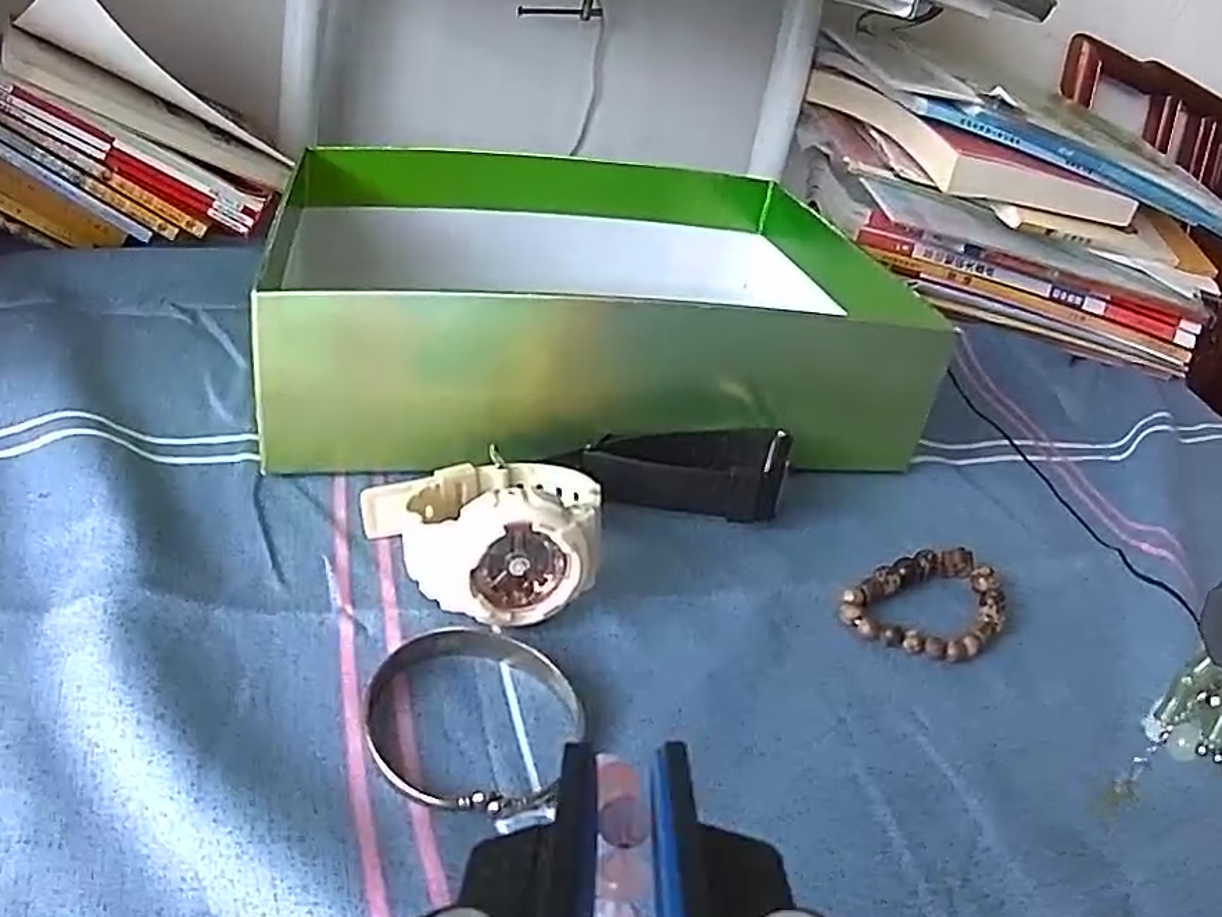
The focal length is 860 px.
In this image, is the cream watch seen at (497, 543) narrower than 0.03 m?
No.
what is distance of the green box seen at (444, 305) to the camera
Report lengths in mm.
265 mm.
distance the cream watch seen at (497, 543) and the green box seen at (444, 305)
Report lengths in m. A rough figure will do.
0.08 m.
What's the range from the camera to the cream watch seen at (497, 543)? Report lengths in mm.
237 mm.
